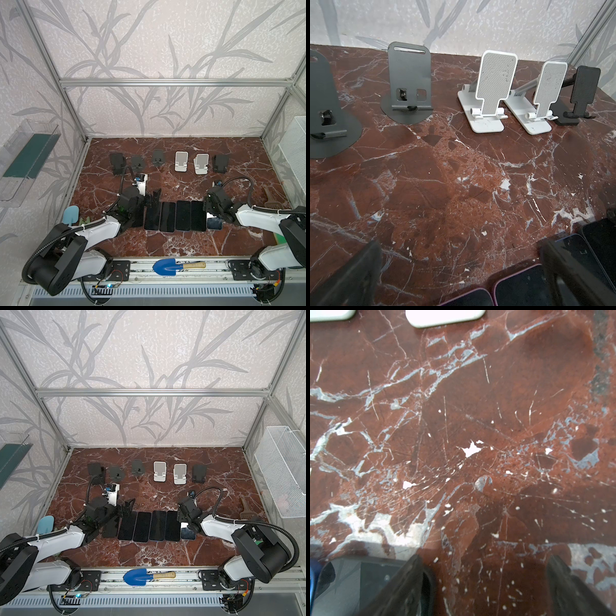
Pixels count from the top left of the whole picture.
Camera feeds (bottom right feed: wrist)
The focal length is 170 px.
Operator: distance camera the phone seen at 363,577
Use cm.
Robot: The phone seen at 363,577 sits about 11.1 cm away.
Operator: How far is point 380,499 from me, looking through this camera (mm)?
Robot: I'd estimate 128 mm.
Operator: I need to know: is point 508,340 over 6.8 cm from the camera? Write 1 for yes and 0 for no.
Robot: 1
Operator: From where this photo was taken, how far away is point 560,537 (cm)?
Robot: Looks like 9.8 cm.
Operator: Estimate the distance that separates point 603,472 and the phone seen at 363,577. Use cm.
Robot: My estimate is 16.0 cm.
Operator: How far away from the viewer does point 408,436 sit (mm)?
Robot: 134 mm.
